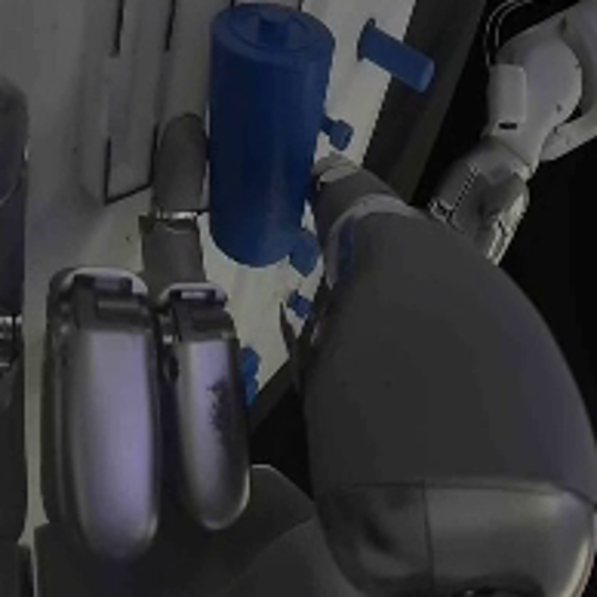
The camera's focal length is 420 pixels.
How much more depth does the surface at column 435, row 44 have than the surface at column 416, row 13?
9.2 centimetres.
How much more depth does the surface at column 96, row 198 have than the surface at column 44, row 13?
3.4 centimetres.
How much more depth does the surface at column 32, row 352 have than the surface at column 47, row 198?
2.2 centimetres.
For this image, determine the depth of the surface at column 63, row 170.
10.6 centimetres.
How distant is the surface at column 44, row 13 from the surface at column 416, row 13?
31.2 centimetres.
The surface at column 63, row 170 and the surface at column 435, row 44: distance?
41.0 centimetres.
What's the straight distance from the surface at column 96, row 198 over to the surface at column 47, row 198?
1.5 centimetres.
